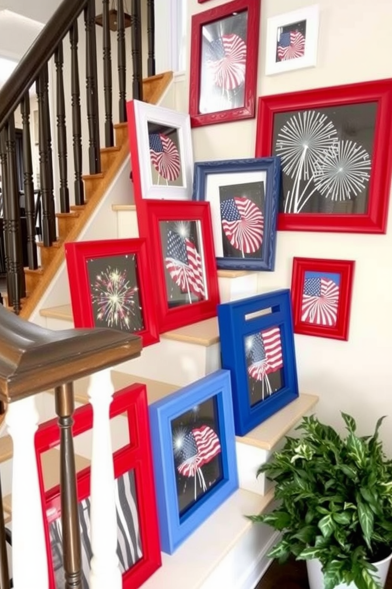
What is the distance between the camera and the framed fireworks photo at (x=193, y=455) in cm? 105
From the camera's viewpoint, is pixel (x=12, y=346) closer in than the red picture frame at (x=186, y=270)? yes
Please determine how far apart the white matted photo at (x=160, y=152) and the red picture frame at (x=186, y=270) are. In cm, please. 31
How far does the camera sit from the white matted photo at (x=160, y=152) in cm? 139
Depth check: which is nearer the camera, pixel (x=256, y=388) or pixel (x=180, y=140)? pixel (x=256, y=388)
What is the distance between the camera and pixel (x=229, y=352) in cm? 115
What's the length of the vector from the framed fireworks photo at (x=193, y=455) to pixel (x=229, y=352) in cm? 22
